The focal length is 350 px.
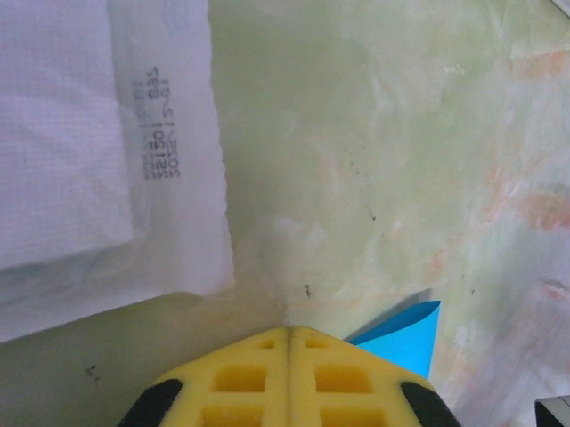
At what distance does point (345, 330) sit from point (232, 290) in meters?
0.047

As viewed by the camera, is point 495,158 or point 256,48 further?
point 495,158

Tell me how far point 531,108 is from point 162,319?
0.177m

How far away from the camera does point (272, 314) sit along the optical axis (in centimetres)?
9.0

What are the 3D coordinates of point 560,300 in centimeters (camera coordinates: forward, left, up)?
(27.1, -21.5, -6.8)

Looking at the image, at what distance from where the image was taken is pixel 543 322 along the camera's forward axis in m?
0.254

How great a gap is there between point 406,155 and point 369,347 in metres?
0.064

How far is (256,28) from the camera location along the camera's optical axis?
7.0 centimetres

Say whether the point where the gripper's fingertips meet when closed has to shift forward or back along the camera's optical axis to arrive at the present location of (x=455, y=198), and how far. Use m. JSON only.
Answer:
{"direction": "forward", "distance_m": 0.039}

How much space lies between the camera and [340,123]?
89 millimetres

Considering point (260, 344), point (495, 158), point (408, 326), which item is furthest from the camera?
point (495, 158)

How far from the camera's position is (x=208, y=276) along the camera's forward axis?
0.076 meters

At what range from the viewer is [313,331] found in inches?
3.39

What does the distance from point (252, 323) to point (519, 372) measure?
0.816 ft

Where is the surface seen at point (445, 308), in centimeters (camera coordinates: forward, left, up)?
(15.0, -6.9, -4.1)

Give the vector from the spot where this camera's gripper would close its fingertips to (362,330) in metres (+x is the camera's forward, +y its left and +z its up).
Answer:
(0.020, -0.024, -0.009)

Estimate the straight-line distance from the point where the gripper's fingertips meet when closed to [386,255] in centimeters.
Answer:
4.1

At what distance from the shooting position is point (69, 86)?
1.83 inches

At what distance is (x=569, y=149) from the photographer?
0.203 metres

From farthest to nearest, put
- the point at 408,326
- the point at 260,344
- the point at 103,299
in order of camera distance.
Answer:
1. the point at 408,326
2. the point at 260,344
3. the point at 103,299

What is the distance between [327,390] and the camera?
0.073m

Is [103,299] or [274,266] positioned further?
[274,266]

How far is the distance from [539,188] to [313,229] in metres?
0.163

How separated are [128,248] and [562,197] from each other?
25.4 cm

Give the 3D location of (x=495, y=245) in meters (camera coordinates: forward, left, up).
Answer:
(0.168, -0.102, -0.015)

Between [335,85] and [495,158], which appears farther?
[495,158]

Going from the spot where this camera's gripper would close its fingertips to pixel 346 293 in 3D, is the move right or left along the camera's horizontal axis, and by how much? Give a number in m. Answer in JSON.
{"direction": "right", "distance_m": 0.017}
